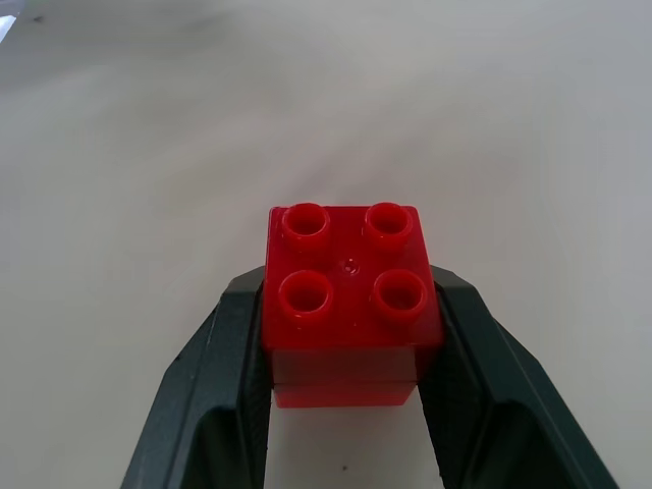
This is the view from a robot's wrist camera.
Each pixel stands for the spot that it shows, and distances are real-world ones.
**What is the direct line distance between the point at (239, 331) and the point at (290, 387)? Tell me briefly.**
roughly 0.022 meters

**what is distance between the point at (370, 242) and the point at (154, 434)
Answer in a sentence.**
It comes to 0.047 meters.

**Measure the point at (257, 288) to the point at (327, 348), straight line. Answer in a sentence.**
I'd say 0.019 meters.

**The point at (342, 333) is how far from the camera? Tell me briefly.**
Close to 0.066 meters.

